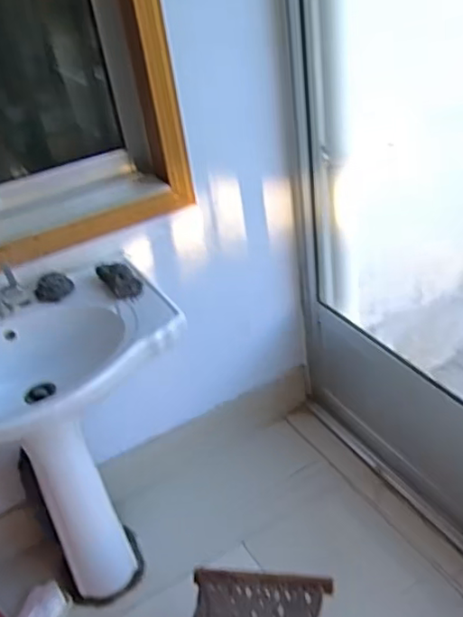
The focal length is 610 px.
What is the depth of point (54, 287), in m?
1.24
